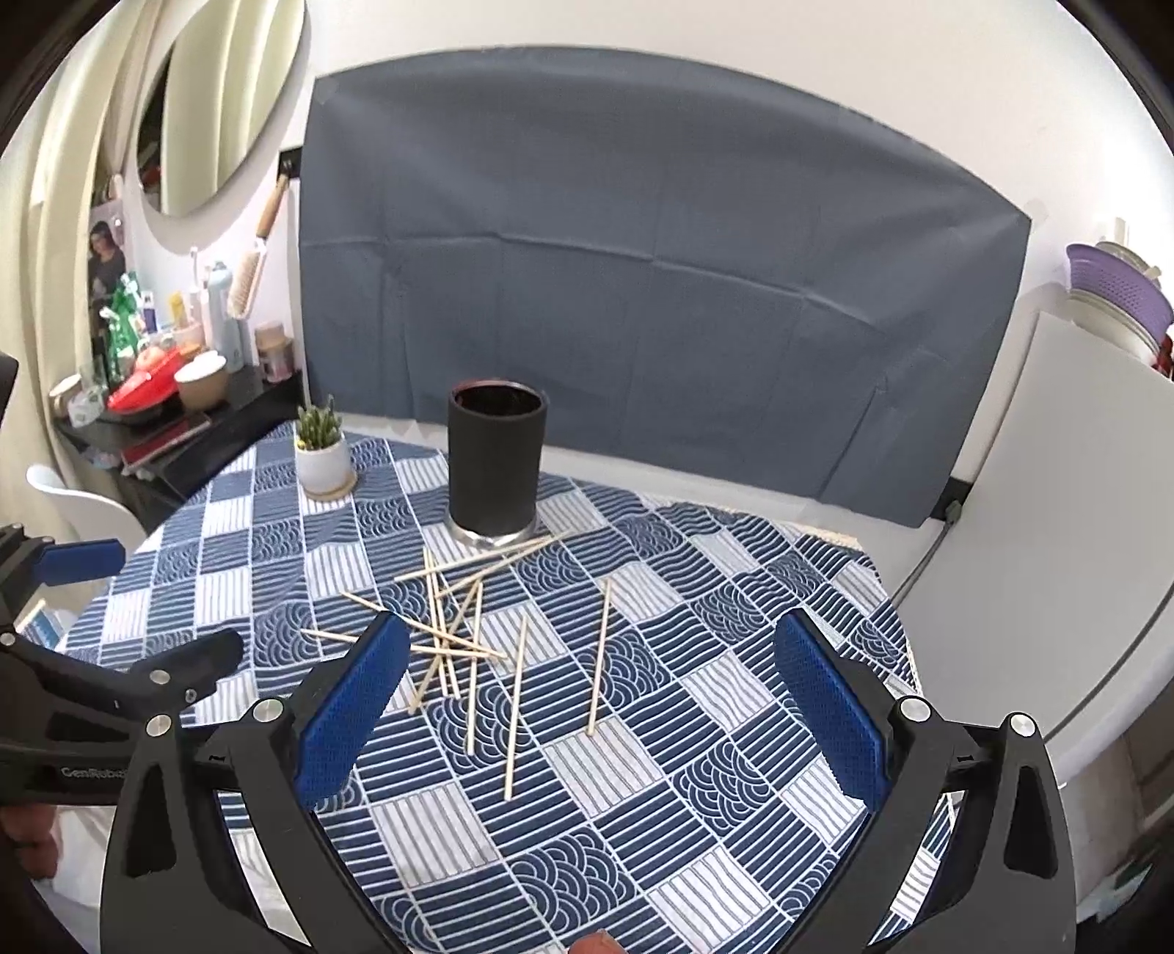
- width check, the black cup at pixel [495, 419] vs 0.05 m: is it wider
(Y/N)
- Y
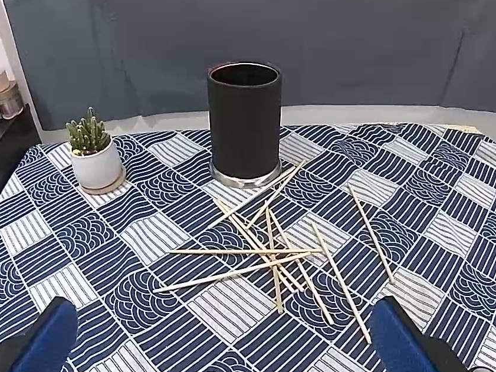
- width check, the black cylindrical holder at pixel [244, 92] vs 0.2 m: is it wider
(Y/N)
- N
